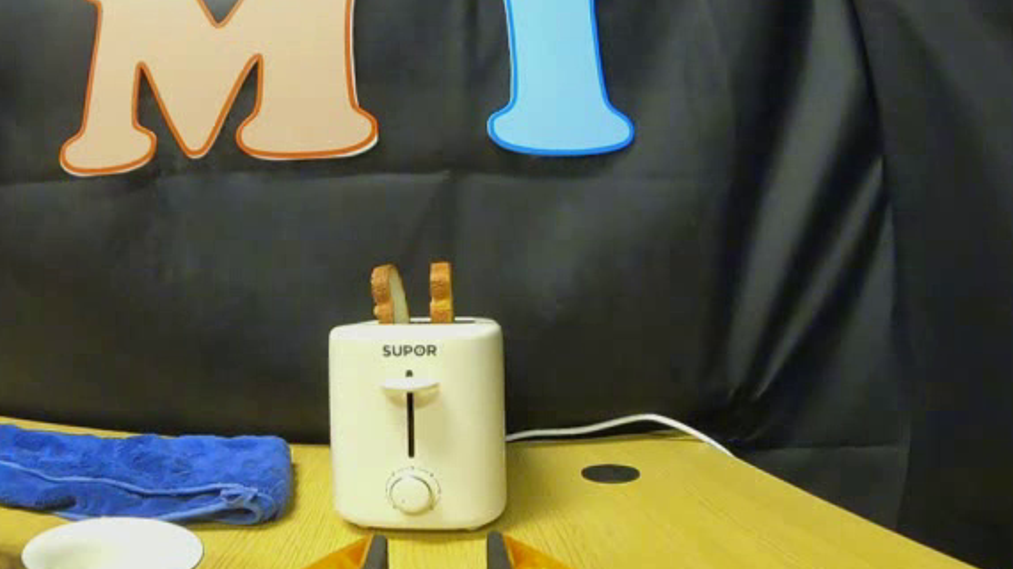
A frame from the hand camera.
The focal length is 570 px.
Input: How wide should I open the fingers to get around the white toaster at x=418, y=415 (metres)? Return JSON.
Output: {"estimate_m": 0.126}
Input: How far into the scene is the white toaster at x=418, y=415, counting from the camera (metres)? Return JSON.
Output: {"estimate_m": 0.387}
